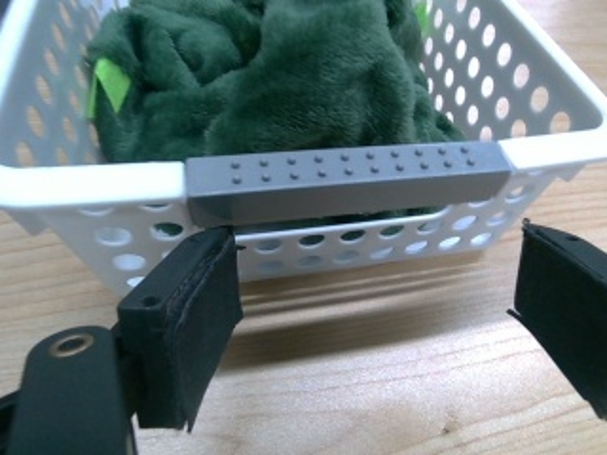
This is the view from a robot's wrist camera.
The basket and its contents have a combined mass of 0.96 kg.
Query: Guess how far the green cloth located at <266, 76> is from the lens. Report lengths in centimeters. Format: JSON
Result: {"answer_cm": 11.1}
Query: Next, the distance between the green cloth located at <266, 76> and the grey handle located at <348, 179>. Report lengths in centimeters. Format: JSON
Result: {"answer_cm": 3.8}
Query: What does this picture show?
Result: A plastic basket with holes in its sides and a grey handle sits on a wood-grain surface, holding something soft, fuzzy and green, with black gripper fingers in front of it.
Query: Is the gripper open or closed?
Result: It is open.
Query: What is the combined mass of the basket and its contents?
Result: 0.96 kg
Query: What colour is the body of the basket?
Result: White.
